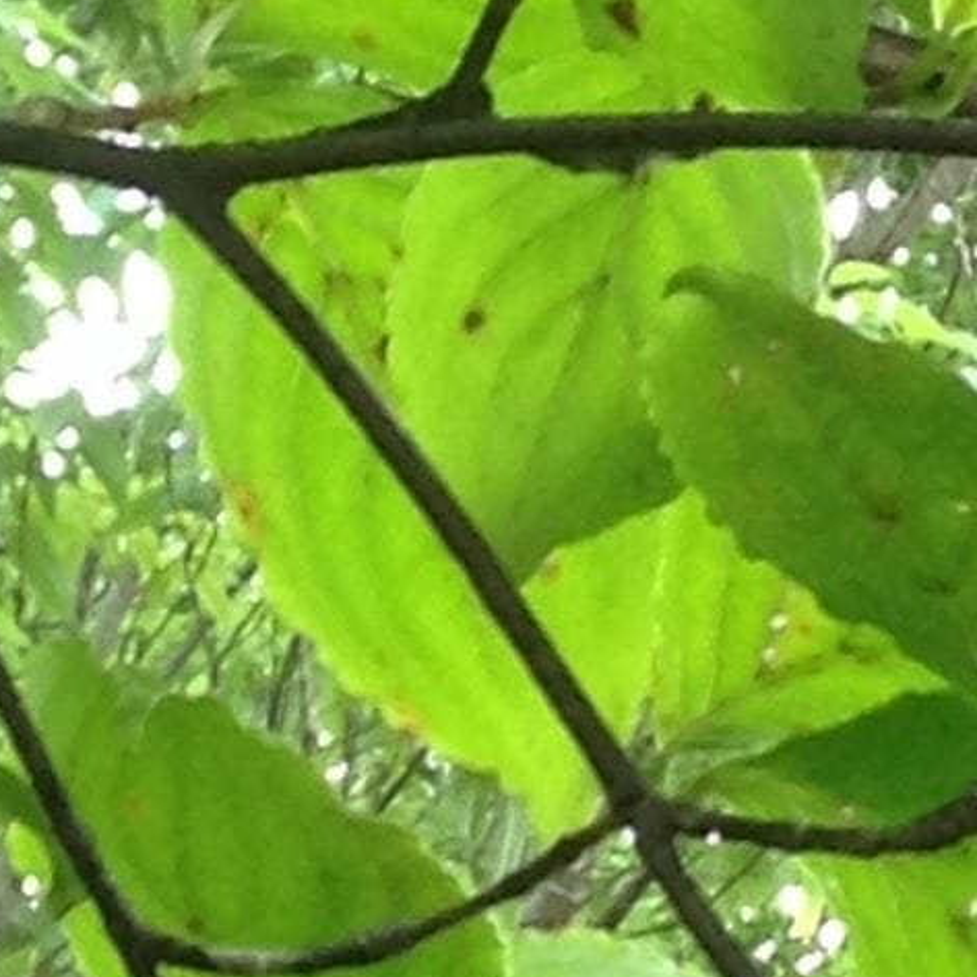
What is the true 3D distance from the thin twig at (381, 934) to the green leaf at (403, 569)?
Answer:
6.5 centimeters
How far does the green leaf at (403, 569) lie from the point of view of this shot?
Answer:
49.0 centimeters
More than 20 centimeters between the camera and the thin twig at (381, 934)? Answer yes or no.
Answer:
Yes
